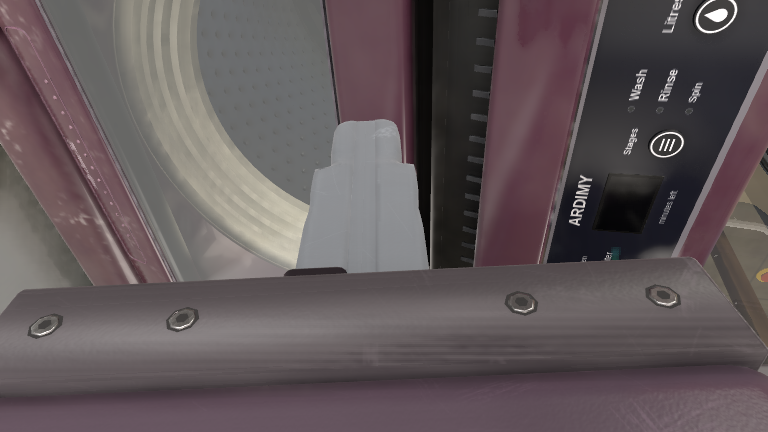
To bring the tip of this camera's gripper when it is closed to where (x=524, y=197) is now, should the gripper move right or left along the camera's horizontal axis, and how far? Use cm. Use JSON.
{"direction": "right", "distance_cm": 6.7}

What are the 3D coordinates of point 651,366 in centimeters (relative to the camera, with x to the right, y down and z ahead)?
(3.5, 2.0, 6.4)

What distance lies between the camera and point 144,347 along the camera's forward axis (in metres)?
0.069

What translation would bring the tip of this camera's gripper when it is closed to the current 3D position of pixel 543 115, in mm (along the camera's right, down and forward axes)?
(67, -16, 25)

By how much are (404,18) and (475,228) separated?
127 mm

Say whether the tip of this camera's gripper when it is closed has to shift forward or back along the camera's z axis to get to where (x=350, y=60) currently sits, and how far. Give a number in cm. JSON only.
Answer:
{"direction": "forward", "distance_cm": 4.9}

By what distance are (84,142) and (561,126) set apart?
341 mm

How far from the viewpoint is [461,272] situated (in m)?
0.078

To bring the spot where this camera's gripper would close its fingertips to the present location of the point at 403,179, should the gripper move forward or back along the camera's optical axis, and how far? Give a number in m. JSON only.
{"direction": "back", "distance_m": 0.037}

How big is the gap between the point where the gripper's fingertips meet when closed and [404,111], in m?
0.061

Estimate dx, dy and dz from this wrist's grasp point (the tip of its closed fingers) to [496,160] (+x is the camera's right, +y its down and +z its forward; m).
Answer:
(0.054, -0.001, 0.047)

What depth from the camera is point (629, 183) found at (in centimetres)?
30.3

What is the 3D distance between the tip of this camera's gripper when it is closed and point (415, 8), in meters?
0.070

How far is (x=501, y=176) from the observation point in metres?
0.213

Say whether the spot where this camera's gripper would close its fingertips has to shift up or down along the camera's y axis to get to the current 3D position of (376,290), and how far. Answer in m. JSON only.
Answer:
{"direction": "down", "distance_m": 0.034}

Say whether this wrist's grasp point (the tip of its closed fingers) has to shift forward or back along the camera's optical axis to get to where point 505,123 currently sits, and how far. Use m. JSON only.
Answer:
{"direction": "forward", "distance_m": 0.034}

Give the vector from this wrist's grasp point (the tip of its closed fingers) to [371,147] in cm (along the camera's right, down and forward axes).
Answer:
(0.2, 0.3, -2.1)

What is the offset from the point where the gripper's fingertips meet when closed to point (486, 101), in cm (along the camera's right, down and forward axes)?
(5.3, -3.0, 6.2)

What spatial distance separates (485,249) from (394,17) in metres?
0.118

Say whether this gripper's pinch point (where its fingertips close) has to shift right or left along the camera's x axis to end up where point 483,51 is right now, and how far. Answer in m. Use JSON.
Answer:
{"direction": "right", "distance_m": 0.048}
